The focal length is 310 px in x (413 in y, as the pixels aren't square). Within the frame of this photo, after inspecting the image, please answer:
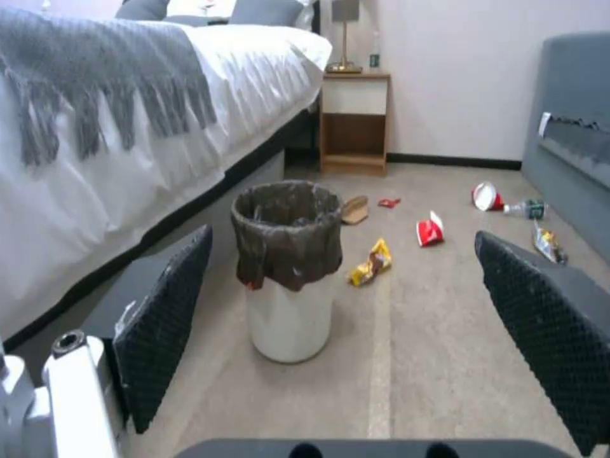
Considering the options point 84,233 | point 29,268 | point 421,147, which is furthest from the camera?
point 421,147

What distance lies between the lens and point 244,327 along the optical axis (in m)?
0.771

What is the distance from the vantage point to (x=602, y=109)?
145.0cm

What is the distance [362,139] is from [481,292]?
121.0cm

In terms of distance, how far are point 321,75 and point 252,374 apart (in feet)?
3.875

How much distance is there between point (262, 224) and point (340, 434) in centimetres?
31.8

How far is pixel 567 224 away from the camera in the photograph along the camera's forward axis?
1.235m

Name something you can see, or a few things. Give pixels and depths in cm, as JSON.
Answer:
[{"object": "can", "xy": [286, 268], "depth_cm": 58.5}]

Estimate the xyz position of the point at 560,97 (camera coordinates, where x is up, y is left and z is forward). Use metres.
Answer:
(0.496, -1.282, 1.511)

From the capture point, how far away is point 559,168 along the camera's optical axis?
132.7 centimetres

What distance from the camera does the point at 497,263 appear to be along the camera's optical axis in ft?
0.338

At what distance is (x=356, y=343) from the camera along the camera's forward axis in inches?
28.79

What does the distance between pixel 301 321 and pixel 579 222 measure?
119.3 cm

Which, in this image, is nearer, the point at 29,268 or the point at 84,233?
the point at 29,268

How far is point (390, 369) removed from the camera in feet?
2.188

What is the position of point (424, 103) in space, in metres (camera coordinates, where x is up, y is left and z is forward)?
(0.575, -0.736, 1.853)

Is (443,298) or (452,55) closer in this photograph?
(443,298)

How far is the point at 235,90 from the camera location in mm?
898
